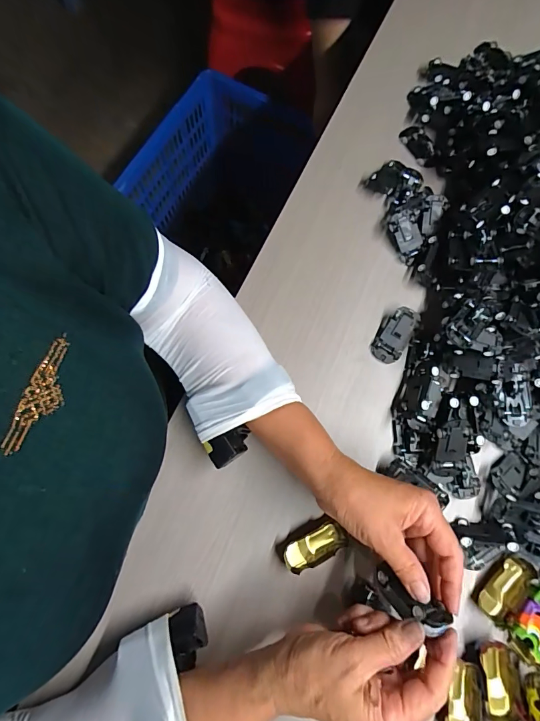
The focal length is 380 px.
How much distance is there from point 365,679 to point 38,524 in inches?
9.51

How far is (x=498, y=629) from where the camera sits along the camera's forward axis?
37.0 centimetres

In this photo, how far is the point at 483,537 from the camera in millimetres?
364

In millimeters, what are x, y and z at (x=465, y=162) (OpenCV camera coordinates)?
(239, -242, 466)

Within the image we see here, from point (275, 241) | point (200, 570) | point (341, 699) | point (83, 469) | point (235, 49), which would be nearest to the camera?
point (83, 469)

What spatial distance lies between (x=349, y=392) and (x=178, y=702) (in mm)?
301

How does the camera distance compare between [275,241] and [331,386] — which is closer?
[331,386]

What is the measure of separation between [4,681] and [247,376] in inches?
9.87

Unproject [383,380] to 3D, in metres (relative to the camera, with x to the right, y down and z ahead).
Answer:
(0.126, 0.023, 0.423)

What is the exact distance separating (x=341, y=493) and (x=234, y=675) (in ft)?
0.52

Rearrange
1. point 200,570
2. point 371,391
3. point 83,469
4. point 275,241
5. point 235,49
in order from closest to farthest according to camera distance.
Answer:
point 83,469 < point 200,570 < point 371,391 < point 275,241 < point 235,49

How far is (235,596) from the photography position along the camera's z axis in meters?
0.36

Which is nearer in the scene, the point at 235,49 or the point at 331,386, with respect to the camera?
the point at 331,386

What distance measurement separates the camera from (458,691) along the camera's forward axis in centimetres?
36.0

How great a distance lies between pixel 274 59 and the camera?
109.6 centimetres

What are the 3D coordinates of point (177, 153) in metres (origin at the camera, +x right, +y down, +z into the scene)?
(-0.358, -0.799, 1.473)

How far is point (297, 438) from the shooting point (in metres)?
0.33

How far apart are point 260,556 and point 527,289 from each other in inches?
15.51

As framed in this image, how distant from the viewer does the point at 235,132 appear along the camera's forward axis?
45.43 inches

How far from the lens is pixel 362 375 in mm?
426

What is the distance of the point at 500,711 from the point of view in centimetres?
34.8

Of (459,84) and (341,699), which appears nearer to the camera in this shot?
(341,699)

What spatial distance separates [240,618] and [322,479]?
0.536 feet
